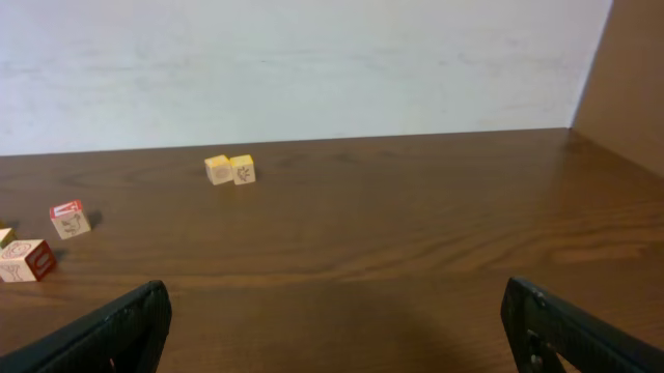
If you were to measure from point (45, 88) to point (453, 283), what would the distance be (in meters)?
0.640

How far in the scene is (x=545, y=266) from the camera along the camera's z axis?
320 mm

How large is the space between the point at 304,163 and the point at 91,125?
1.189 ft

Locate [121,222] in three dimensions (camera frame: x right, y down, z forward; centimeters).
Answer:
(-24.9, 4.5, 40.2)

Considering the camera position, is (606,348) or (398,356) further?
(398,356)

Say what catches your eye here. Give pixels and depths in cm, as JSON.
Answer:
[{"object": "red-faced cube", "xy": [68, 219], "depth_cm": 36.9}]

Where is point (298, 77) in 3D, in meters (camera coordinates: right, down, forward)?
(-0.049, -0.173, 0.537)

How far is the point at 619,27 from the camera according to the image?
51.6 cm

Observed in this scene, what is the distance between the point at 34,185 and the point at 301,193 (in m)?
0.391

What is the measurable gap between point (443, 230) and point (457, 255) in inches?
1.58

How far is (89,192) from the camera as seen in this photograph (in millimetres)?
464

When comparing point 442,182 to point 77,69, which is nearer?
point 442,182

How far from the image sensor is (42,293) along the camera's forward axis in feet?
1.030

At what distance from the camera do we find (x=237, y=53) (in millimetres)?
511

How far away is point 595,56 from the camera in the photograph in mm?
558

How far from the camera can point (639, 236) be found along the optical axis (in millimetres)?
352

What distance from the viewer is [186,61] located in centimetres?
51.2

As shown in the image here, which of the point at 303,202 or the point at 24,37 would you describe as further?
the point at 24,37
